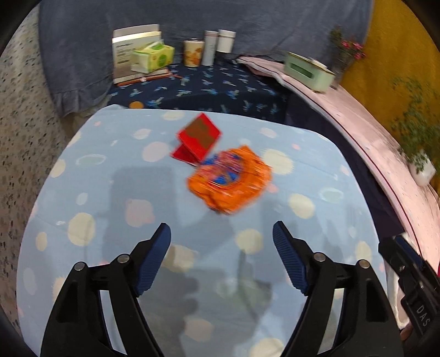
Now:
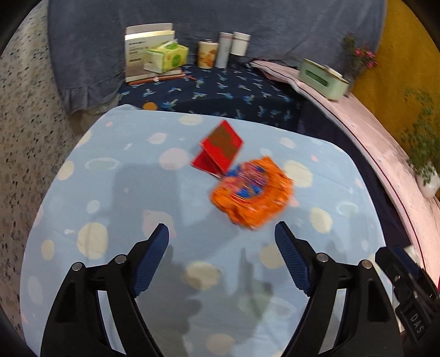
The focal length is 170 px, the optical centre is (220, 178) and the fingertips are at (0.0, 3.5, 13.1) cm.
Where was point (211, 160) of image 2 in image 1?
[187, 150]
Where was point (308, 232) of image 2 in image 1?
[288, 218]
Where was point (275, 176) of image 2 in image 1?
[250, 162]
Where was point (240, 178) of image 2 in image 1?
[217, 166]
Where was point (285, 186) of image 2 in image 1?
[261, 171]
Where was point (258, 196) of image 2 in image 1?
[235, 182]
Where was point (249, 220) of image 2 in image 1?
[224, 204]
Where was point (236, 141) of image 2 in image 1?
[214, 132]
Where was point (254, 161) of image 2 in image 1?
[232, 150]
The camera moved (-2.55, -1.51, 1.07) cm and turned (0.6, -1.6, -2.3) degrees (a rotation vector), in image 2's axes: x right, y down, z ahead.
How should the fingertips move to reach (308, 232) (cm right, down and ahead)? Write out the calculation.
In image 1: (288, 218)
Lens distortion: too large to triangulate
Depth ≈ 21.1 cm
Right of the camera ≈ 12.6 cm
Down from the camera ≈ 7.8 cm
Offset = (right, down, depth) − fingertips = (12.6, 7.8, 21.1) − (0.0, 3.5, 13.1) = (12.6, 4.3, 8.0) cm
Between the fingers? no
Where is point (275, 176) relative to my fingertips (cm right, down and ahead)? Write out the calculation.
In image 1: (250, 162)
Lens distortion: small
Corrected for the turn = (250, 162) rotated by (-0.6, 1.6, 2.3) degrees = (255, 165)
Parallax in x = 255 − 275 = -20 px
Pixels from centre = 255 − 220 = 35 px
Depth = (focal length × move right − pixels from centre × move ahead) / parallax = (170 × (-2.55) − 35 × 1.07) / (-20) = (-433.5 − 37.45) / (-20) = -470.95 / (-20) = 23.5 cm
Right of the camera ≈ 7.9 cm
Down from the camera ≈ -0.3 cm
Offset = (right, down, depth) − fingertips = (7.9, -0.3, 23.5) − (0.0, 3.5, 13.1) = (7.9, -3.8, 10.4) cm
Between the fingers? no
